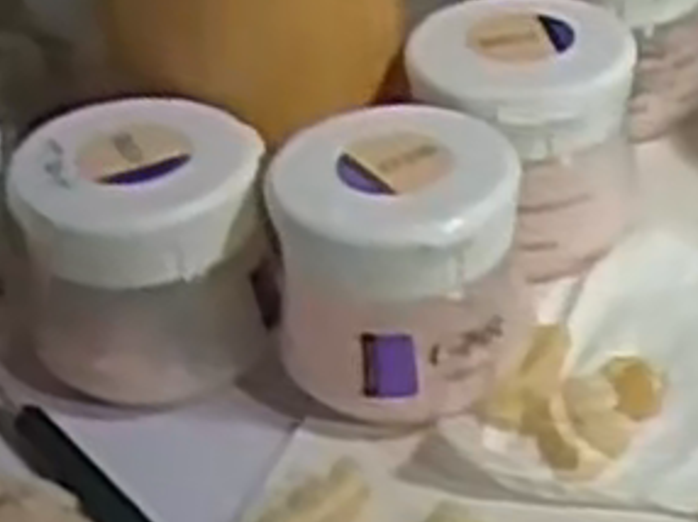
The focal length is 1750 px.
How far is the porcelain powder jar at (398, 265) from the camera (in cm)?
35.9
